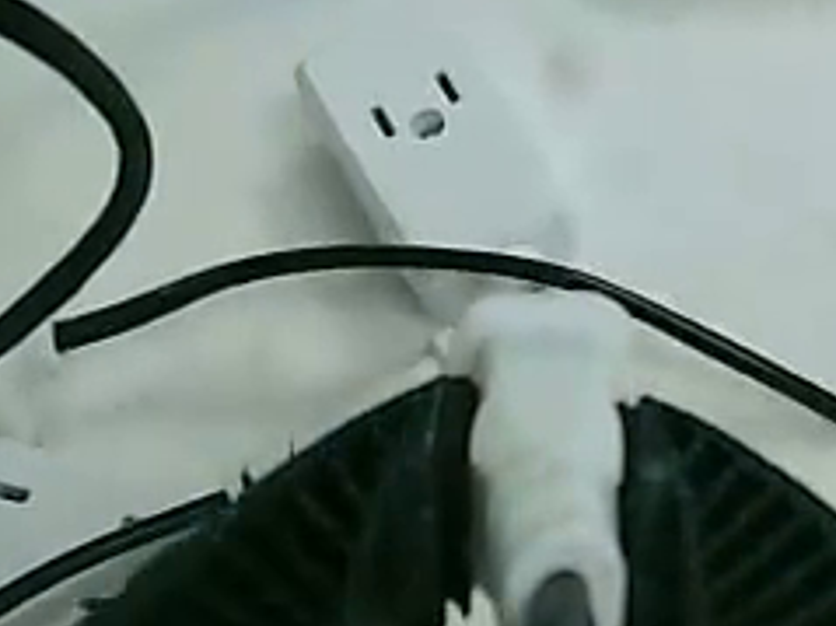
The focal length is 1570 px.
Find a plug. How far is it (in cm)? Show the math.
Position in the image: (445, 169)
Opposite edges: (362, 202), (516, 112)
Size in the image = √((516 - 362)² + (202 - 112)²) = 178 px
True size ≈ 2.9 cm
Distance from the camera = focal length × true size / size in the image = 1570 × 2.9 / 178 = 25.6 cm
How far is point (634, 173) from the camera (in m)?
0.272
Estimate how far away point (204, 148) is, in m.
0.285
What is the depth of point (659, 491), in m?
0.124
